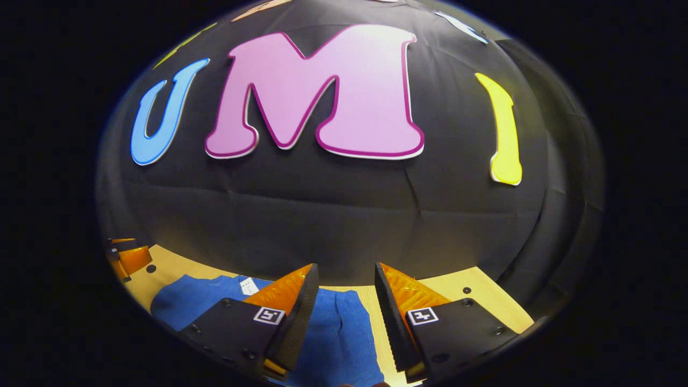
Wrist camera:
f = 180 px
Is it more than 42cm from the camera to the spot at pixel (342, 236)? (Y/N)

N.

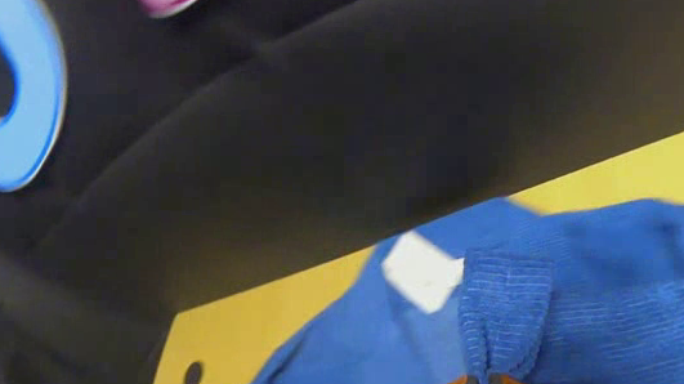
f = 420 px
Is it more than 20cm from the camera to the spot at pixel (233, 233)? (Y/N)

Y.

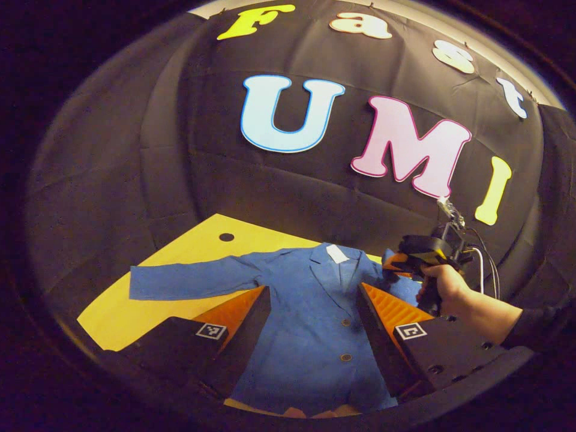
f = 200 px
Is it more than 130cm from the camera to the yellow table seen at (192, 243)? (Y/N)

N.

